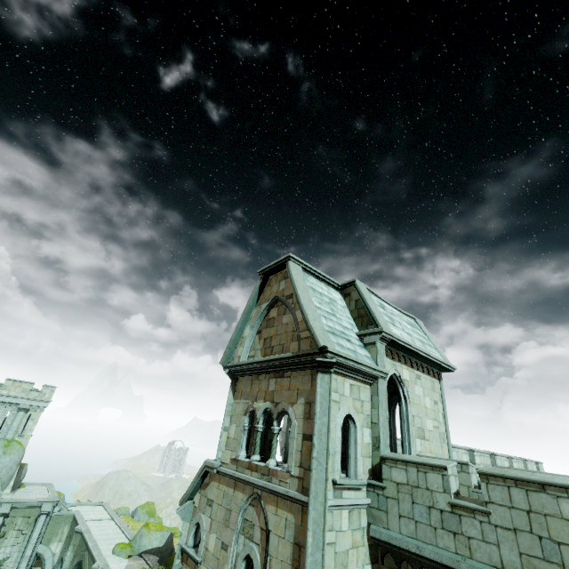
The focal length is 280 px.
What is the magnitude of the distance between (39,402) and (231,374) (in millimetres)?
33239

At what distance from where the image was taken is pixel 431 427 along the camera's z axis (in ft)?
43.0

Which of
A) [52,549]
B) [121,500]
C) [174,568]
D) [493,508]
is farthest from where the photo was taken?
[121,500]

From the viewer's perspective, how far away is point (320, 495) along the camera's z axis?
26.0 ft

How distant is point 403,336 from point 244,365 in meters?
7.26

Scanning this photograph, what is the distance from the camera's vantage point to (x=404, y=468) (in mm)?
8672

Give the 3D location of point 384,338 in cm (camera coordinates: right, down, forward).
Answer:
(405, 218, 1151)

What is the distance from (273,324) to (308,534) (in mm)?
7274

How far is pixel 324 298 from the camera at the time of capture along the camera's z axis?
12719mm

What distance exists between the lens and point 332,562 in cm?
766

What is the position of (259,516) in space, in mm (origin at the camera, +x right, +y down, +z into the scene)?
(-834, 7619, 9359)

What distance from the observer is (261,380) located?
1190 centimetres

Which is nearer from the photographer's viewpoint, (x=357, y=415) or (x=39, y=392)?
(x=357, y=415)

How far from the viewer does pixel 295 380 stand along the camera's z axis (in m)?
10.4

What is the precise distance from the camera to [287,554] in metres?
7.97

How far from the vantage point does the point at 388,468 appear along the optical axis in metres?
8.99

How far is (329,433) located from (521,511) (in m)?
4.62

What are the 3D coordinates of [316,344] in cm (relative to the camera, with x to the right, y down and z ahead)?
(104, 198, 937)

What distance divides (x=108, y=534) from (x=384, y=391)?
33811 mm

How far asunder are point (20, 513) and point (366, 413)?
40017 mm

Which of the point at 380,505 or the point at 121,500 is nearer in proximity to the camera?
the point at 380,505

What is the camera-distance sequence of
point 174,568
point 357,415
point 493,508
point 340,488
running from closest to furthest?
point 493,508 < point 340,488 < point 357,415 < point 174,568

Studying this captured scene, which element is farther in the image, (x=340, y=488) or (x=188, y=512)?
(x=188, y=512)
